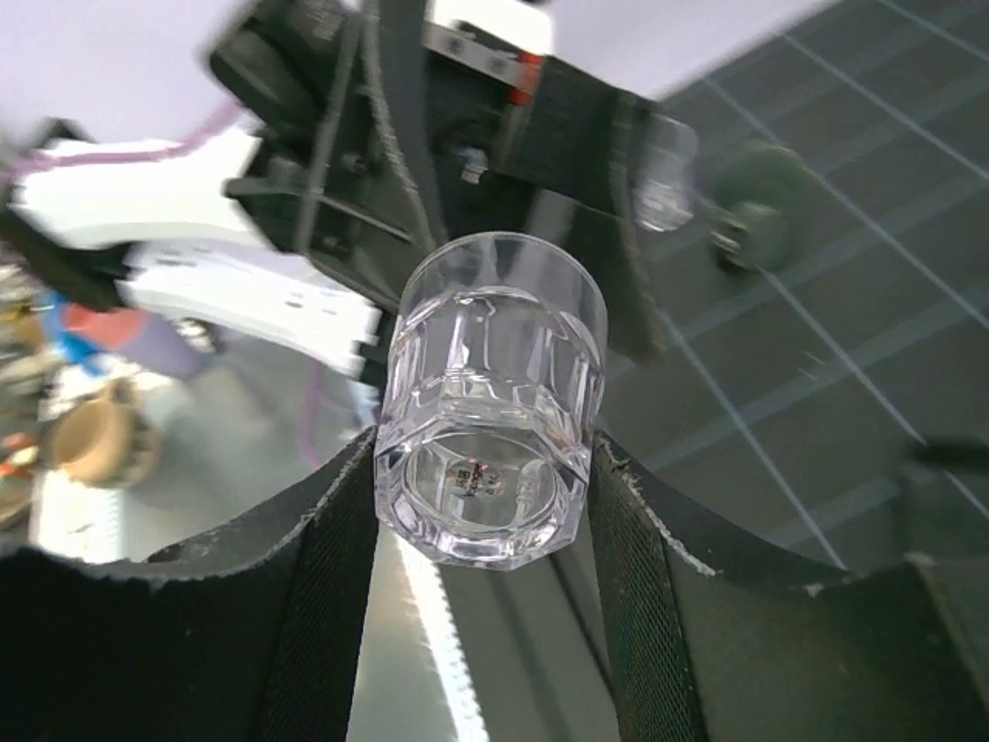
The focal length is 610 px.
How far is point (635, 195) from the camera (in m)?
0.259
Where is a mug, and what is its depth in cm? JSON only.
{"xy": [104, 447], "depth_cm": 68.7}
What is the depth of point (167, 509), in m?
0.715
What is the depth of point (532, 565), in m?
0.534
